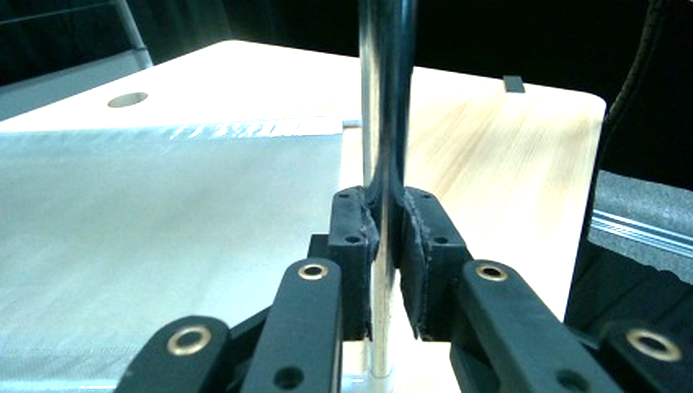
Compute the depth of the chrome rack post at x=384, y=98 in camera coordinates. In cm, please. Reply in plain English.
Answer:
7.5 cm or so.
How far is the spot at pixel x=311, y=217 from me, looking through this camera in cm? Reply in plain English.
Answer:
25.7 cm or so.
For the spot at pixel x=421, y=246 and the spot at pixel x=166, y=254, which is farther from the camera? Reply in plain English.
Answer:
The spot at pixel x=166, y=254 is further away.
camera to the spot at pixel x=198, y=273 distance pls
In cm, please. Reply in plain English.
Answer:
Estimated at 22.2 cm.
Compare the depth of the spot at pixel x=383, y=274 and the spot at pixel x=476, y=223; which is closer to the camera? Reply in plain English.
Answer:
The spot at pixel x=383, y=274, I think.
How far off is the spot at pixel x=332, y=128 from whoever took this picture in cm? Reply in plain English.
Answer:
The depth is 35.8 cm.
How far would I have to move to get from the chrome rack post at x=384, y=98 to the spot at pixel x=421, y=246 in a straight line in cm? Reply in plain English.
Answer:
They're about 3.4 cm apart.
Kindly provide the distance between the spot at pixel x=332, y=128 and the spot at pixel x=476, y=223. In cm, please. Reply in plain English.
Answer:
Around 17.7 cm.
